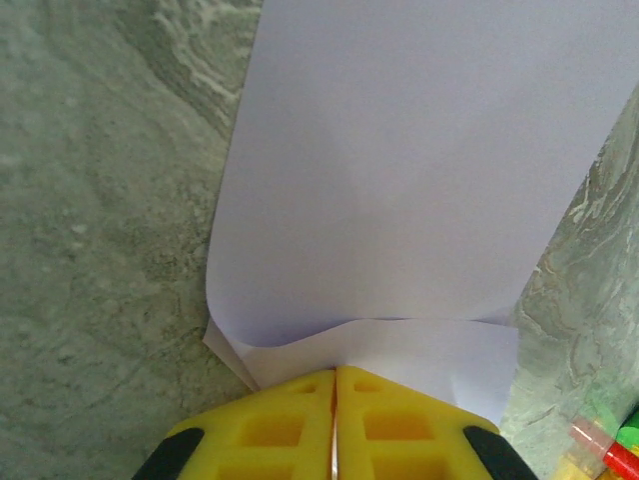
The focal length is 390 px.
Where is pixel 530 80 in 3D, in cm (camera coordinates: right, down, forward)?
(4.5, -3.5, 8.5)

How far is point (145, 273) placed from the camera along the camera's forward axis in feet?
0.191

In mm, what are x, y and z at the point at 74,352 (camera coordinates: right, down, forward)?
(-37, 17, 57)

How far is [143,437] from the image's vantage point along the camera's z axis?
7.0cm

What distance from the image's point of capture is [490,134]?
3.38 inches

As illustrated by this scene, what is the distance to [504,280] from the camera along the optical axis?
114mm

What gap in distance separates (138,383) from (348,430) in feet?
0.117

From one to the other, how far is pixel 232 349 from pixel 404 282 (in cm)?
4.1

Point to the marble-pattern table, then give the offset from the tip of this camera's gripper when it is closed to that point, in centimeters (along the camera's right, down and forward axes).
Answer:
[91, 251], offset (-3.3, -3.4, -4.0)

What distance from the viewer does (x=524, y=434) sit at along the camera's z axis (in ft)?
0.626

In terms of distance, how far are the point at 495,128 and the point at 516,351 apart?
0.087 m

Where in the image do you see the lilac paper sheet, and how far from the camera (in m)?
[399,180], 0.077 m

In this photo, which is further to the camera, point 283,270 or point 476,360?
point 476,360

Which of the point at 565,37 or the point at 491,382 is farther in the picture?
the point at 491,382

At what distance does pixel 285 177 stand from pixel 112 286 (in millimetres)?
31

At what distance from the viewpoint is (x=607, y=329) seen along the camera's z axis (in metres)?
0.191

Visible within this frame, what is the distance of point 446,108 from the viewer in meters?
0.076

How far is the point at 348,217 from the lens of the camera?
0.074m

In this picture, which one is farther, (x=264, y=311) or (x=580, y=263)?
(x=580, y=263)
